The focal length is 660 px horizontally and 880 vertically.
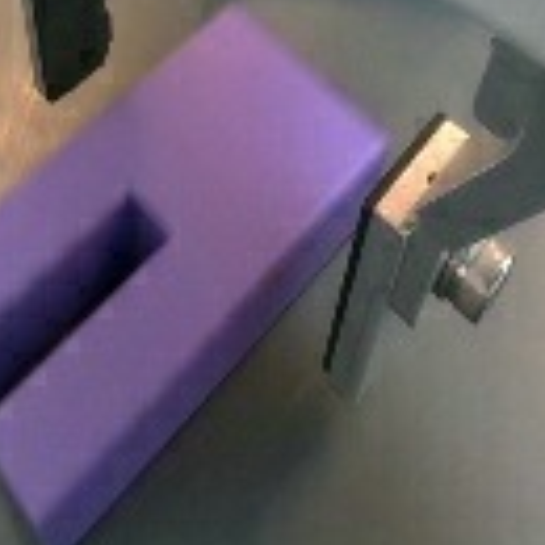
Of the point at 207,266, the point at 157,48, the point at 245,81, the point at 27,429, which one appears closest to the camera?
the point at 27,429

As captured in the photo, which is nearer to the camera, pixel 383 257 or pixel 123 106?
pixel 383 257

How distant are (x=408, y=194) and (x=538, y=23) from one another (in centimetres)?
4.9

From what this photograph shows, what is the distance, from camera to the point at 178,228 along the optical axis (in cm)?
14.0

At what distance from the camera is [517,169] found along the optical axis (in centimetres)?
9.5

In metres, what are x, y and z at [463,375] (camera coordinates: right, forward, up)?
(0.042, 0.156, -0.018)

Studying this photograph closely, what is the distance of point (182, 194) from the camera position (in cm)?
14.4

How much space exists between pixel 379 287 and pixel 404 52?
0.325ft

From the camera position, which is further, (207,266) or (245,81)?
(245,81)

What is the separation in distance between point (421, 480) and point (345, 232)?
48 millimetres

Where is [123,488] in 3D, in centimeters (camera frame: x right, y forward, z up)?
(-3.0, 12.9, -3.3)

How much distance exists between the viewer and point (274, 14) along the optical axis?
0.205m

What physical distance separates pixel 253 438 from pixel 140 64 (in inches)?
3.69

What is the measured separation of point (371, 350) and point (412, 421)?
0.083 feet

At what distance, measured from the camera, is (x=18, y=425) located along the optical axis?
0.115 metres

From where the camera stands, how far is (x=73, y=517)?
0.116m

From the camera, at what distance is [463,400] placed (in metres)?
0.153

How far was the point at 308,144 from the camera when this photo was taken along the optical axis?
15.5 centimetres

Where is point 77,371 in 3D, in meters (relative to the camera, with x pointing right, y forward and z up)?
(-0.037, 0.122, -0.014)

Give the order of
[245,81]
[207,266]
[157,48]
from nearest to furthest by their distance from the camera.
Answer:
[207,266] < [245,81] < [157,48]

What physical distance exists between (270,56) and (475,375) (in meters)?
0.075

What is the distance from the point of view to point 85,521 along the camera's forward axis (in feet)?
0.402

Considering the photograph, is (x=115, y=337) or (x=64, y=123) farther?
(x=64, y=123)
